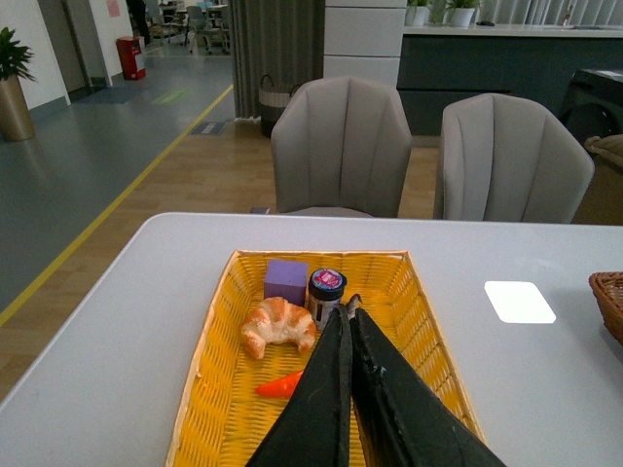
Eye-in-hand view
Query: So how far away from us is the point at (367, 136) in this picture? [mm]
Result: 1240 mm from the camera.
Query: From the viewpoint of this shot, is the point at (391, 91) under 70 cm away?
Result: No.
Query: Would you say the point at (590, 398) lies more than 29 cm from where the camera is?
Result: Yes.
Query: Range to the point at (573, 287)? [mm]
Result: It's roughly 651 mm from the lens.
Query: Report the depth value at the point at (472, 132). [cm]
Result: 109.3 cm.
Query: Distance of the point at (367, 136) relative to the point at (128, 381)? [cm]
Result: Somewhere around 99.9 cm.
